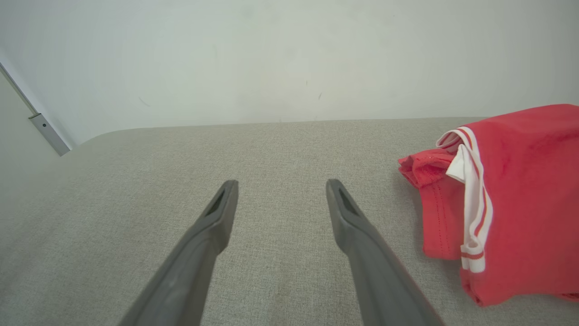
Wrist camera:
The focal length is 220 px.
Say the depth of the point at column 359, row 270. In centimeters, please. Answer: The point at column 359, row 270 sits about 6.8 cm away.
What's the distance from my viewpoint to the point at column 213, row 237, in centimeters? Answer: Roughly 8.0 cm from the viewpoint.
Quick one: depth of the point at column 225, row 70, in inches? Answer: Around 23.2 in.
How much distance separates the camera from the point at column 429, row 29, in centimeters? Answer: I'd estimate 45.0 cm.
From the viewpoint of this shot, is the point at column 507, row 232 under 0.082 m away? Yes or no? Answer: No
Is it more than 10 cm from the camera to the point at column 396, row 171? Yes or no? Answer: Yes
